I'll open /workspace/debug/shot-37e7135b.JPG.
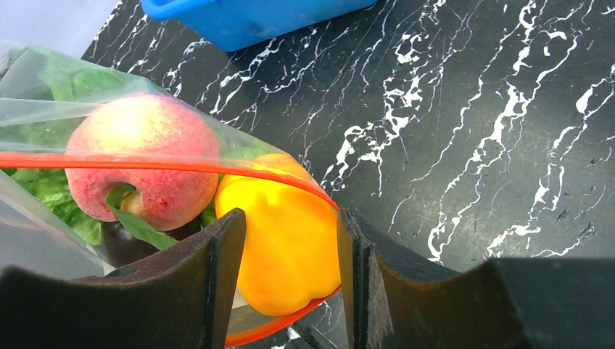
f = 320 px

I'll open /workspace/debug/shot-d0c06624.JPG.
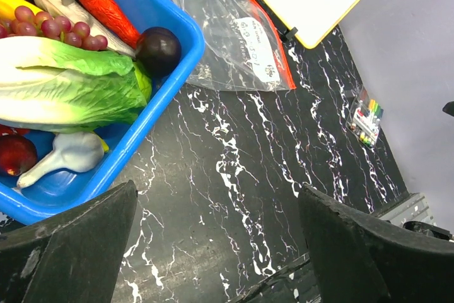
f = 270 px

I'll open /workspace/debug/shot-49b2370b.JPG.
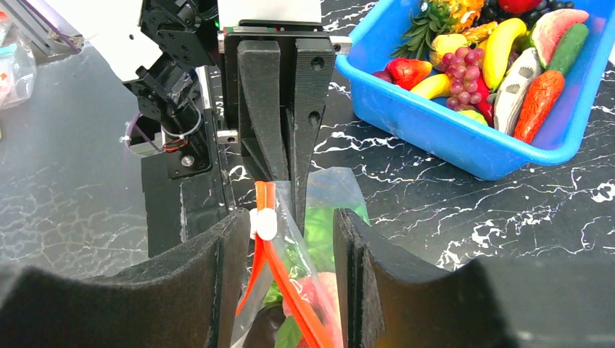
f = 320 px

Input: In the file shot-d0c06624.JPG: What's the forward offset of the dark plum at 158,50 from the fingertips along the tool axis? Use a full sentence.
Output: Measured along the approach axis, the fingertips are short of the dark plum at 158,50 by 9.6in.
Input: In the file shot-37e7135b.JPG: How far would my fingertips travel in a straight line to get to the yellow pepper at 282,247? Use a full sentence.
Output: The straight-line distance between the gripper tips and the yellow pepper at 282,247 is 0.8in.
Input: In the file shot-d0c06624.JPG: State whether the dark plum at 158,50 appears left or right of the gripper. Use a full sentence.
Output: The dark plum at 158,50 is positioned to the gripper's left.
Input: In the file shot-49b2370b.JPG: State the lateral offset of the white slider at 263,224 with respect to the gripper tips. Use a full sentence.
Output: Taken left-right from the claw, the white slider at 263,224 is located 0.6in left.
